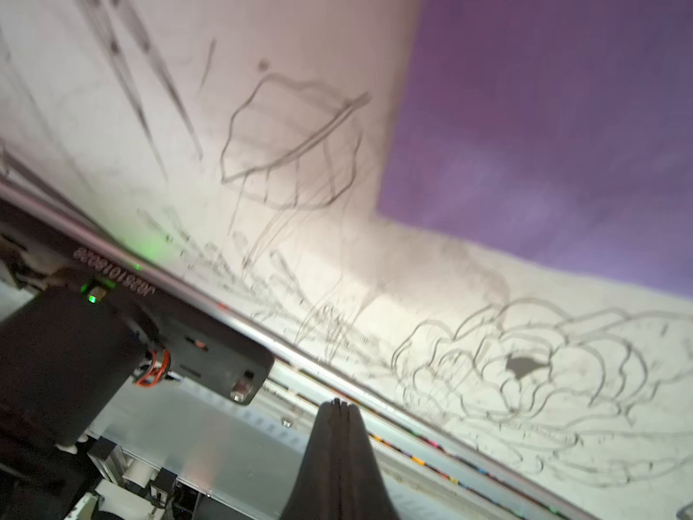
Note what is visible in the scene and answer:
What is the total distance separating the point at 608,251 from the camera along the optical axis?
0.086m

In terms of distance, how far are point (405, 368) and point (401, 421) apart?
0.174ft

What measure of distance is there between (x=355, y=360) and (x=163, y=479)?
55.3 centimetres

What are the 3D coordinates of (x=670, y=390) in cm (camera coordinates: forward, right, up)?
(11.1, 11.9, -4.5)

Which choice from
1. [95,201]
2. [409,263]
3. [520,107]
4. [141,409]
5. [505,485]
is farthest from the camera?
[141,409]

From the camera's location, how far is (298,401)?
20.0cm

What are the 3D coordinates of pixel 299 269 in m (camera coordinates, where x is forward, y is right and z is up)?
(0.125, -0.020, -0.004)

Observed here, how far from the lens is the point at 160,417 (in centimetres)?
30.2

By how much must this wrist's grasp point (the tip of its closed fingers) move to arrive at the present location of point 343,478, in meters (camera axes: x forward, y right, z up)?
(-0.029, 0.001, 0.003)

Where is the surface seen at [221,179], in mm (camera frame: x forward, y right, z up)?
(107, -47, 28)

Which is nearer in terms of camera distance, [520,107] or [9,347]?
[520,107]

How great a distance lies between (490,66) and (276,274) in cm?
10.2

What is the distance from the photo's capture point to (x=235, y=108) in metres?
0.090

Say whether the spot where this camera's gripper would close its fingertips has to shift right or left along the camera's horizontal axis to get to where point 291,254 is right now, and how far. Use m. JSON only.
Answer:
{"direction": "left", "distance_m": 0.021}

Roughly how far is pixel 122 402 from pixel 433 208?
0.379 metres

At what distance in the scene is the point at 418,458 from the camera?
203 millimetres

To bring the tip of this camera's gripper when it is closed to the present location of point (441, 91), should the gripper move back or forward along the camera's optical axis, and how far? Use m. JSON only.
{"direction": "back", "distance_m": 0.023}

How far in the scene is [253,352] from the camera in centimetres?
16.4

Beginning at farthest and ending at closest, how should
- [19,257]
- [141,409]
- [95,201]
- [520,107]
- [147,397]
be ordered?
[141,409], [147,397], [19,257], [95,201], [520,107]

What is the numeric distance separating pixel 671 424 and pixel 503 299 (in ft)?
0.294

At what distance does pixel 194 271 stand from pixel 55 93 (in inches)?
3.19

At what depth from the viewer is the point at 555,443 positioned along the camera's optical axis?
151 mm

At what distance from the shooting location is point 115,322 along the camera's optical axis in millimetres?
161

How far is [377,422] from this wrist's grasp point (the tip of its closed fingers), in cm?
10.4

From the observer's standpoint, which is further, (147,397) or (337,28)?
(147,397)

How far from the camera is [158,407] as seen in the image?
285mm
